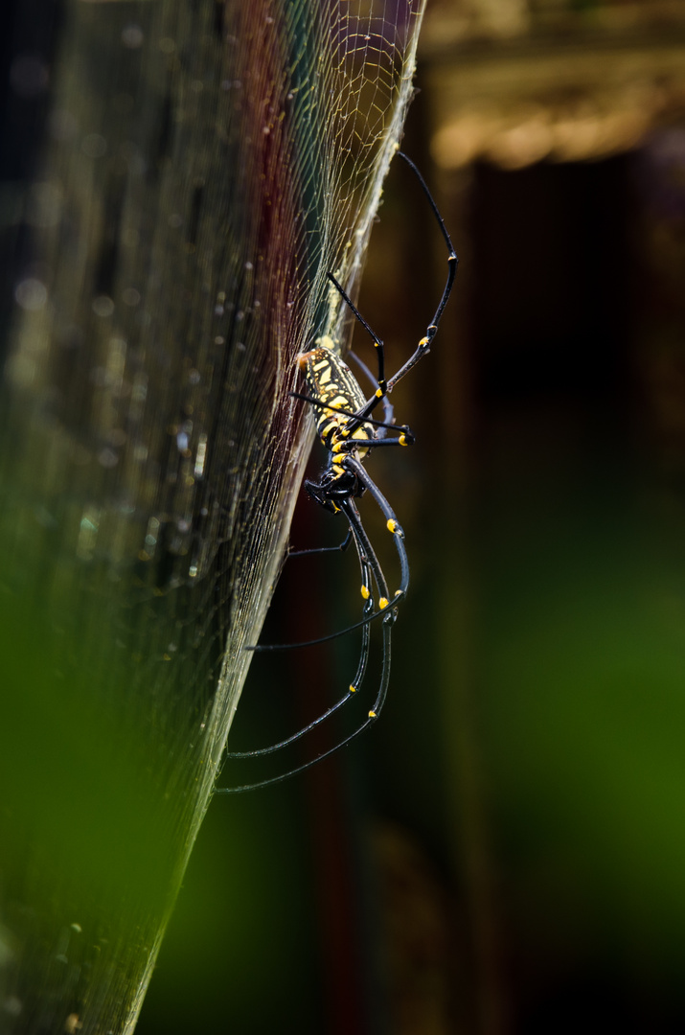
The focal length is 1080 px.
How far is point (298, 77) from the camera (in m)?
0.21
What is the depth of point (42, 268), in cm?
12.4
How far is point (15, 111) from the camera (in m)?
0.12
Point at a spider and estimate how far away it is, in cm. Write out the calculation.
Position in the image: (346, 488)
Edge pixels: (309, 767), (398, 151)
Size in the image = sqrt((398 - 309)^2 + (767 - 151)^2) = 622 px
Real size: about 14.0 cm
Distance from the camera = focal length * real size / size in the image = 1080 * 14.0 / 622 = 24.3 cm
